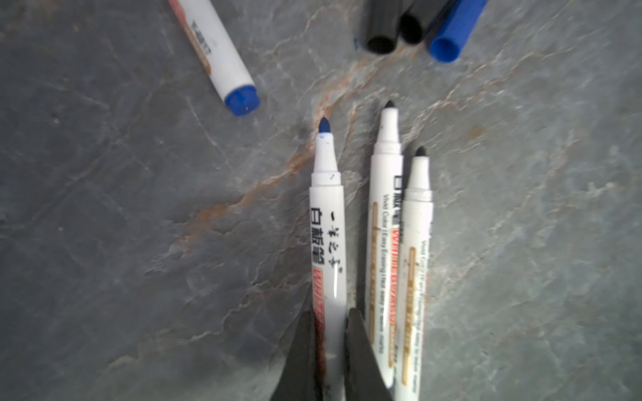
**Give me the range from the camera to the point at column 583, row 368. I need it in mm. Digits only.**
136

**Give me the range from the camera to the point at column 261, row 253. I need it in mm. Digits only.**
102

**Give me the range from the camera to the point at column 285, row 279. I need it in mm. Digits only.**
105

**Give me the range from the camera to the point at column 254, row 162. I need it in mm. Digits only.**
100

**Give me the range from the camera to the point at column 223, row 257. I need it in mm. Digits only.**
100

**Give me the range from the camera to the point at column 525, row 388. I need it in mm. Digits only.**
130

